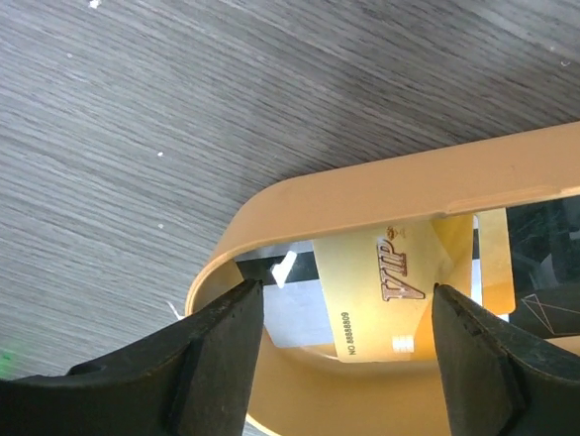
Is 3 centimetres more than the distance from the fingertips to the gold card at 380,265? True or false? true
